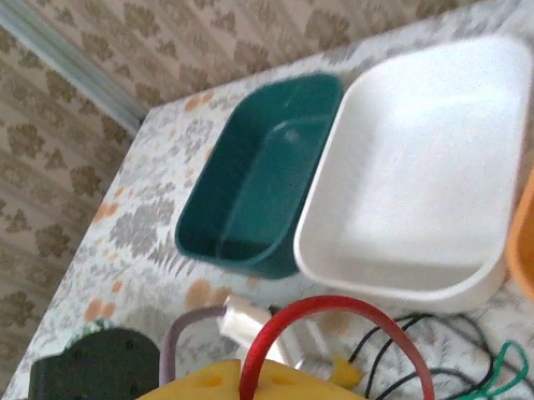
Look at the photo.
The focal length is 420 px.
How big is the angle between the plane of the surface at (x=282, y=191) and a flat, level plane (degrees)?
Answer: 1 deg
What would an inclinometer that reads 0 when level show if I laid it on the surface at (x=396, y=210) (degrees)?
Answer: 1 deg
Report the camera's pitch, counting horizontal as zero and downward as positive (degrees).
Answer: 41 deg
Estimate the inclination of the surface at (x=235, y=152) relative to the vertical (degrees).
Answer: 6 deg
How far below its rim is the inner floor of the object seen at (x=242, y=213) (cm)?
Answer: 6.3cm
